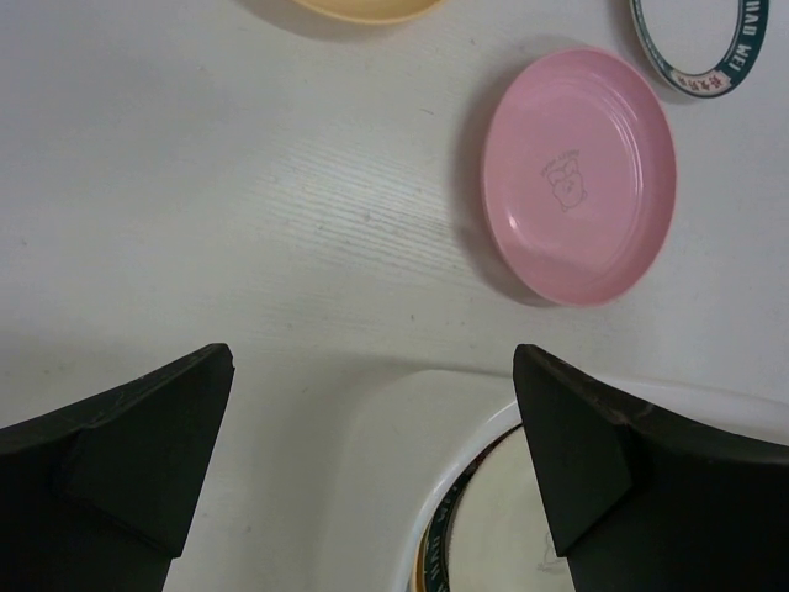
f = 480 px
> Say whether the pink plate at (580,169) is less than 20 cm from the pincer tips.
[A] Yes [B] No
[B]
